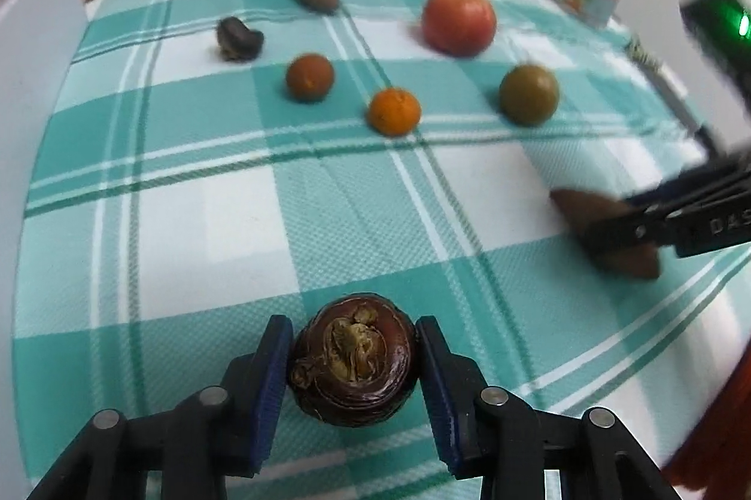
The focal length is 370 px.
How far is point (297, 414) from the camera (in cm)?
13.5
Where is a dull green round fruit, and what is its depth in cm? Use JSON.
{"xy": [529, 95], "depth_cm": 23.1}
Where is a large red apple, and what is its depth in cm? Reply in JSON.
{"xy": [459, 21], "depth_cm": 25.9}
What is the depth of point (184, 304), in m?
0.153
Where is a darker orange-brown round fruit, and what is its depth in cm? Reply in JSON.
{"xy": [309, 76], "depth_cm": 21.5}
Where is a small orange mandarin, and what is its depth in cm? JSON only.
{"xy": [395, 112], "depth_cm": 21.1}
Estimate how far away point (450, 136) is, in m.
0.233
